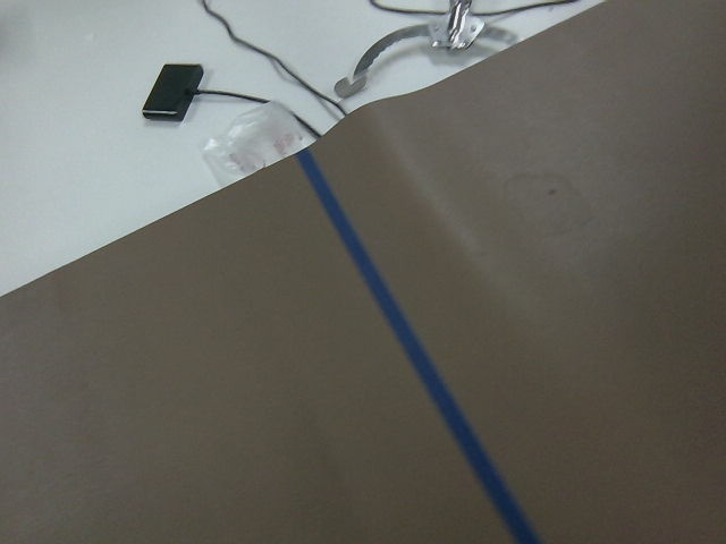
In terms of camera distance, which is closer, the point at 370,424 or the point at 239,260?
the point at 370,424

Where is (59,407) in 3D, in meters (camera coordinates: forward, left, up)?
(0.316, 0.183, -0.080)

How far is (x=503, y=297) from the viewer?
294mm

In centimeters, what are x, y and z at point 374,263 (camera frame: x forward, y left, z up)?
(31.8, -0.7, 0.6)

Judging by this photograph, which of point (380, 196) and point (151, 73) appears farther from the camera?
point (151, 73)

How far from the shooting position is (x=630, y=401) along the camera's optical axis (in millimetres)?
261

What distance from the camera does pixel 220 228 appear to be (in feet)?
1.14

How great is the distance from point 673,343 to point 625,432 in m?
0.05

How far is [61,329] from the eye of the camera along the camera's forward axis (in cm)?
33.9

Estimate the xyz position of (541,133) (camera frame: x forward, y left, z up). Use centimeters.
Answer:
(33.4, -11.3, 8.9)

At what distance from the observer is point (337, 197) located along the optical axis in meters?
0.34

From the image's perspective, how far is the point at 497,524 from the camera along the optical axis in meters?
0.25

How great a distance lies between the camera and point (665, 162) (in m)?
0.31

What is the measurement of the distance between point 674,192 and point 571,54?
12.1cm

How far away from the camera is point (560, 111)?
338mm

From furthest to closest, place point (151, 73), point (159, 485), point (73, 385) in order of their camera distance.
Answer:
point (151, 73) > point (73, 385) > point (159, 485)

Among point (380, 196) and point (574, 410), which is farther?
point (380, 196)

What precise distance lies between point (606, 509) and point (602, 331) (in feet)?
0.28

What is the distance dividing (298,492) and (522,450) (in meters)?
0.12

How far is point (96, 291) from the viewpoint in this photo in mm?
346

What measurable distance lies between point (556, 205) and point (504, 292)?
64 millimetres

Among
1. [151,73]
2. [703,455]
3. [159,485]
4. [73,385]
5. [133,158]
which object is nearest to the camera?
[703,455]

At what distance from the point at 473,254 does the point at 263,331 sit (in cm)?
13.2
